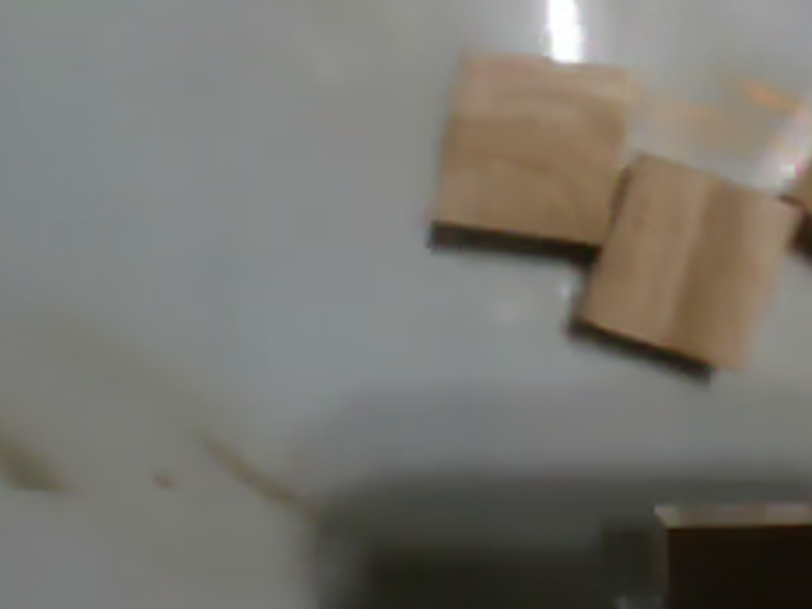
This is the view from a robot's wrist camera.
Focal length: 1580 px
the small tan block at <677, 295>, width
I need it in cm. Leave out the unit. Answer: 2.8
